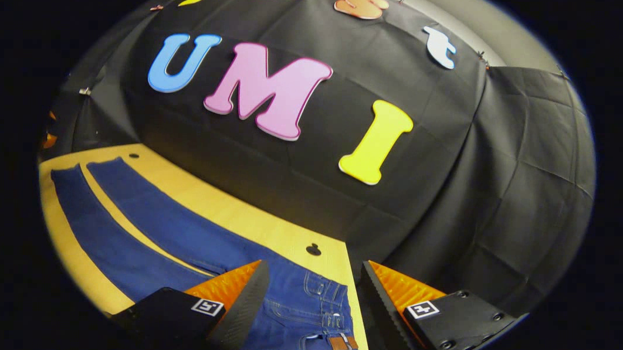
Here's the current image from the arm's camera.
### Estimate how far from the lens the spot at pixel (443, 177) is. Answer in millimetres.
641mm

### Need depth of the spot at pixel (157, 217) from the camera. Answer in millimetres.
299mm

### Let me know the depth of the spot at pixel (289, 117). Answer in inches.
21.9in

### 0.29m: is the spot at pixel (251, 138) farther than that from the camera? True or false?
true

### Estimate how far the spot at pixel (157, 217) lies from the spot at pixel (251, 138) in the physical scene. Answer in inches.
15.3in

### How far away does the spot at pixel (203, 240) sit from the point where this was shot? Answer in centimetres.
33.0cm

